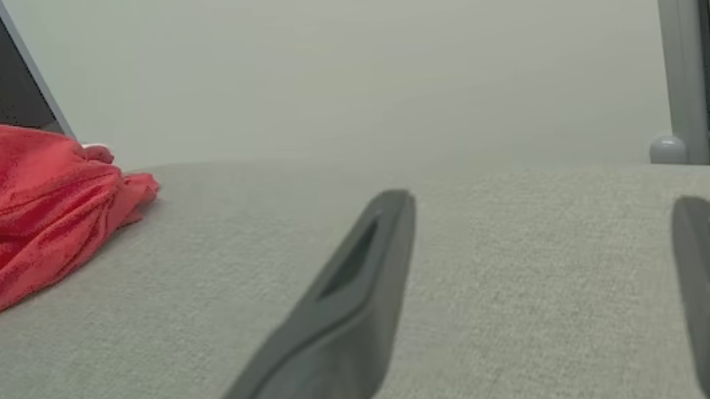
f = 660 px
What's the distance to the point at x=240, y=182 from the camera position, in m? Approximately 0.547 m.
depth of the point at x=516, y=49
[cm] Approximately 67.7 cm.
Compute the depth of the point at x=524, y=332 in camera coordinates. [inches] Approximately 10.4 in.
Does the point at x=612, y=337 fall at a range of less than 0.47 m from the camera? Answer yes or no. Yes.
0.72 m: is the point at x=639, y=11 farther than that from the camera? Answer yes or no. No.
